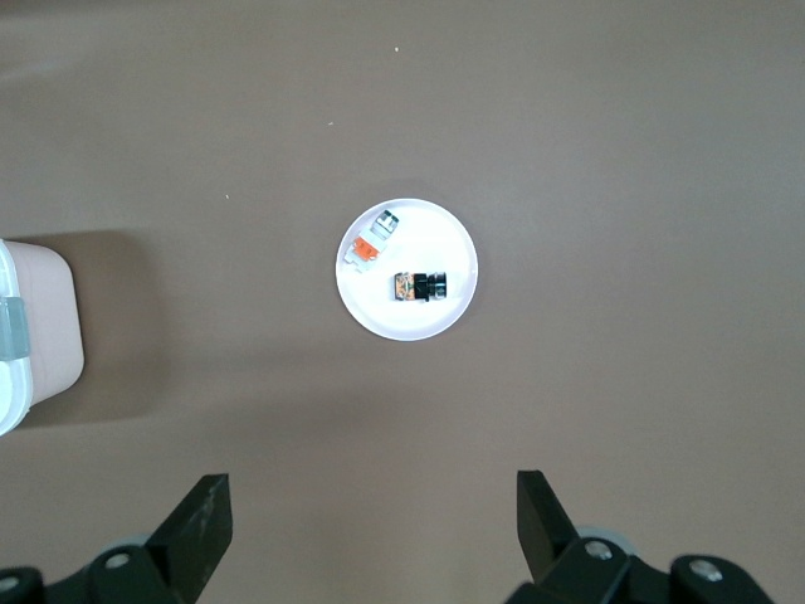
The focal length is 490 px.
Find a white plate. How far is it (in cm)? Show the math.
Location: (429, 242)
Edge pixels: (336, 269), (477, 269)
Span in the image = 477 − 336 = 141 px
Real span ≈ 18.3 cm
Distance from the camera = focal length × real span / span in the image = 490 × 18.3 / 141 = 63.6 cm
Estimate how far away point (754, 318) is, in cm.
65.0
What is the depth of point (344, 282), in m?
0.636
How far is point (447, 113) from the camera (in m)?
0.631
